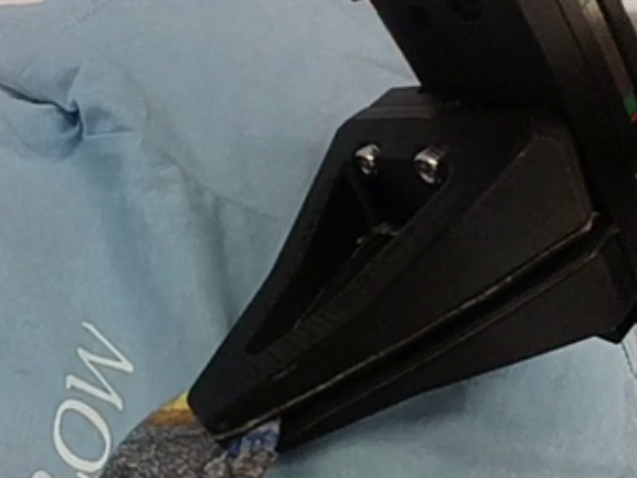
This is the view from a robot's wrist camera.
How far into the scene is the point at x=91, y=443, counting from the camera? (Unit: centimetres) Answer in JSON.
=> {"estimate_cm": 14.4}
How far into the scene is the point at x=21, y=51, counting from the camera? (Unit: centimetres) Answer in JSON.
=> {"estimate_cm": 21.5}
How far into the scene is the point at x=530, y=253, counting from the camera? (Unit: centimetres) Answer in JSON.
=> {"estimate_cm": 10.5}
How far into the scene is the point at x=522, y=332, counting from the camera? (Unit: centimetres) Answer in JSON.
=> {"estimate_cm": 11.0}
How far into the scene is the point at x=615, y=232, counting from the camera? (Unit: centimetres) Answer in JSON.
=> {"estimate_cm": 10.9}
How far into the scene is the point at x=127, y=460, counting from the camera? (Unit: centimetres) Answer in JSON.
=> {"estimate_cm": 11.3}
